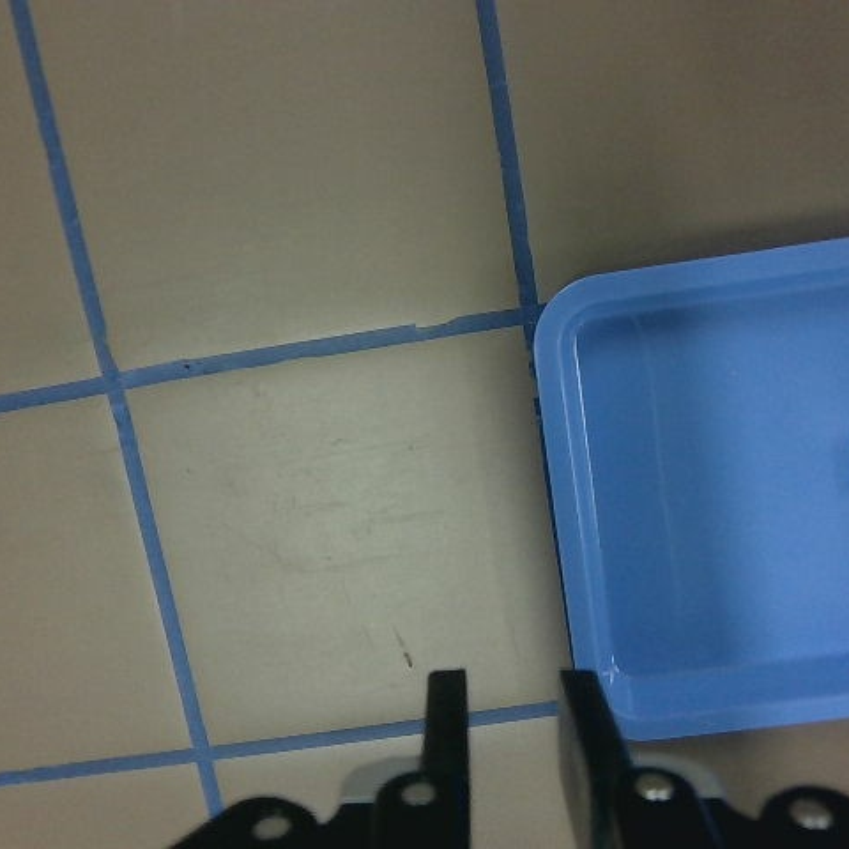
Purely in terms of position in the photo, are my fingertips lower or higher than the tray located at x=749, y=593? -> lower
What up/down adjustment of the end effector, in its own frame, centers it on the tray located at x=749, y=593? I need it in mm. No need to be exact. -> 76 millimetres down
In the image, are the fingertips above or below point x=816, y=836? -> above
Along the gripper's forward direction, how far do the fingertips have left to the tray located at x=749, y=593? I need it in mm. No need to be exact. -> 315 millimetres
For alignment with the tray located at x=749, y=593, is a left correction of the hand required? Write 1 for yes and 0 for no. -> 0
